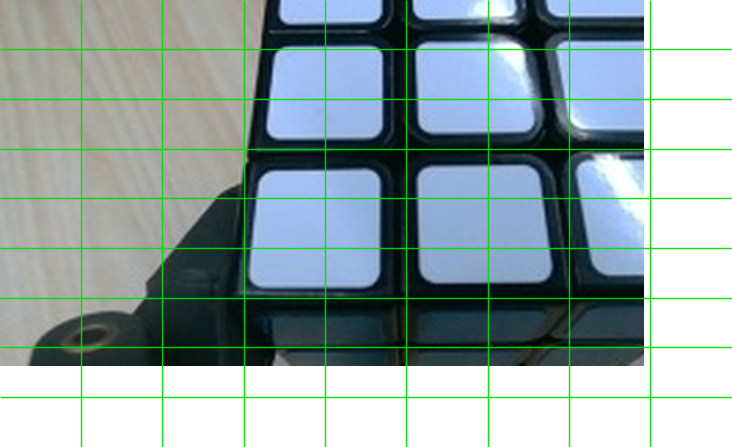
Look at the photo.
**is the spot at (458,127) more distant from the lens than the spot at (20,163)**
no

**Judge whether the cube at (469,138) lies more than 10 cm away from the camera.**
no

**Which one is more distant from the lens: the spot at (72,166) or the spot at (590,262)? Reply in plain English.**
Of the spot at (72,166) and the spot at (590,262), the one sitting further away is the spot at (72,166).

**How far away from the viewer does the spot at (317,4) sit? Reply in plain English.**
The distance from the camera to the spot at (317,4) is 7.6 cm.

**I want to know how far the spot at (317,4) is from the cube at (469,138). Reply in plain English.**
A straight line from the spot at (317,4) to the cube at (469,138) would be 2.7 cm long.

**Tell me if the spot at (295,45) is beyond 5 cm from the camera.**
yes

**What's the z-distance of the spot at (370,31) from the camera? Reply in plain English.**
The spot at (370,31) has a depth from the camera of 7.4 cm.

